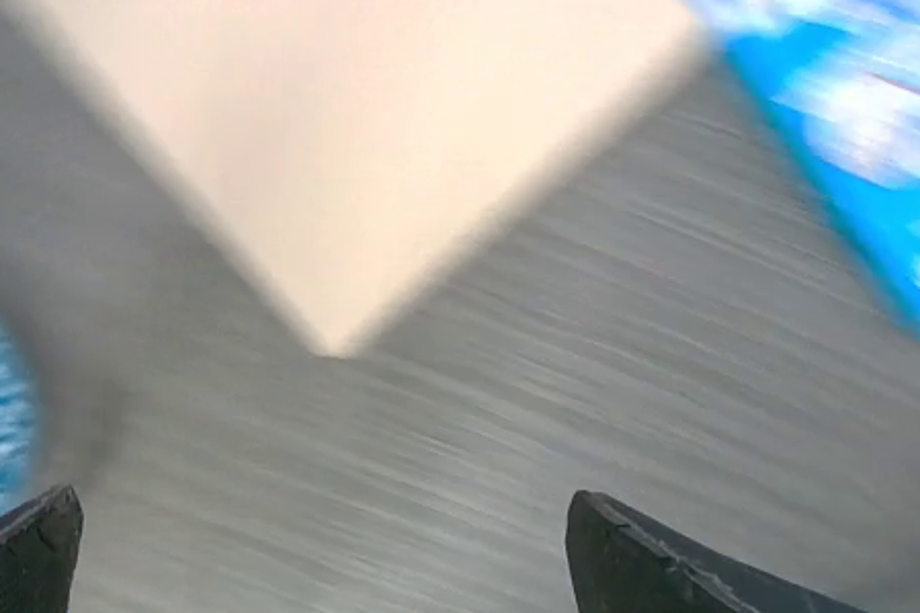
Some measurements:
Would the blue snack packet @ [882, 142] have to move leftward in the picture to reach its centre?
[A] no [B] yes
[B] yes
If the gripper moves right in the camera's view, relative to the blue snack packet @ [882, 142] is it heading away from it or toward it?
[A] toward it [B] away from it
[A] toward it
